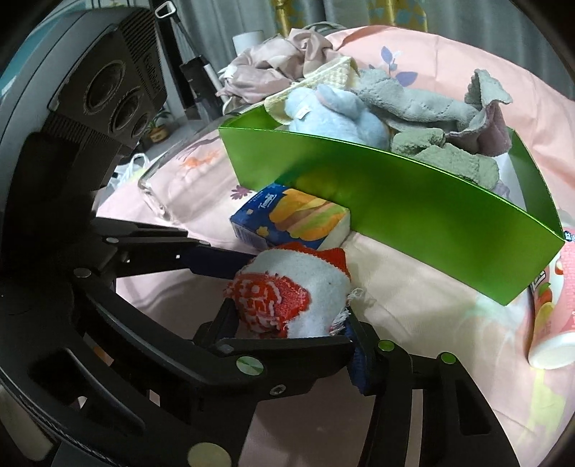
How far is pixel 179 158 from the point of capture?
295 millimetres

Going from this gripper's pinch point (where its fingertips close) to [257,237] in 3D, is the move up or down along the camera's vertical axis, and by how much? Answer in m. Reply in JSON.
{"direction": "up", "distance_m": 0.042}

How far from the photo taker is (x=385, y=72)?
0.130 metres

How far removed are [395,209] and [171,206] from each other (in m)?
0.218

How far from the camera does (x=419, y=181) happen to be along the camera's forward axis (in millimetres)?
93

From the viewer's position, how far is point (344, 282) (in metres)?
0.099

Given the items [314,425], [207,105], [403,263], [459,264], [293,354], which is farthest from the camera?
[207,105]

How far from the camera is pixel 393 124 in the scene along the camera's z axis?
0.151 m

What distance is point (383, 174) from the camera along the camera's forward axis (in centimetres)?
10.6

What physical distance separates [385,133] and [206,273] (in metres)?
0.172

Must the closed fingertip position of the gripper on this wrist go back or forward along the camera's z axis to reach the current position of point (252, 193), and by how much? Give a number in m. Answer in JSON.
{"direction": "forward", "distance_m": 0.081}

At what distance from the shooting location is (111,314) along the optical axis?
0.044m

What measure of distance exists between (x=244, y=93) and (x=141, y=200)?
35.8 centimetres

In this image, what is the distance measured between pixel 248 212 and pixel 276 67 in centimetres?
44.6

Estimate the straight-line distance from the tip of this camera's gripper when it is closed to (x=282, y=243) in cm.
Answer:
3.8

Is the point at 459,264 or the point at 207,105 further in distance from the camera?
the point at 207,105

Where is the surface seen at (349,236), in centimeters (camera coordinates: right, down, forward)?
(4.6, -0.7, 15.4)

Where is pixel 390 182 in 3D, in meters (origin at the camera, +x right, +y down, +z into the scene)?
(0.057, -0.034, 0.107)

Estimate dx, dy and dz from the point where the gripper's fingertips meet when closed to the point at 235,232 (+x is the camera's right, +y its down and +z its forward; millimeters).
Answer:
(-39, -46, 35)

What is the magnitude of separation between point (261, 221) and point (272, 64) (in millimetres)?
458

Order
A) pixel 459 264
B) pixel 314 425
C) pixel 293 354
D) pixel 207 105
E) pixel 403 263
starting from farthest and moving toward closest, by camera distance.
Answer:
1. pixel 207 105
2. pixel 403 263
3. pixel 459 264
4. pixel 314 425
5. pixel 293 354

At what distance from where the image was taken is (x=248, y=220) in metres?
0.148

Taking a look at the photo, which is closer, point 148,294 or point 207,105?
point 148,294

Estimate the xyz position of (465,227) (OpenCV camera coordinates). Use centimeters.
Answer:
(9.6, -1.0, 8.9)

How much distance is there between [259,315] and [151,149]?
216.7 centimetres

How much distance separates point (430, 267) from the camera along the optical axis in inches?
4.95
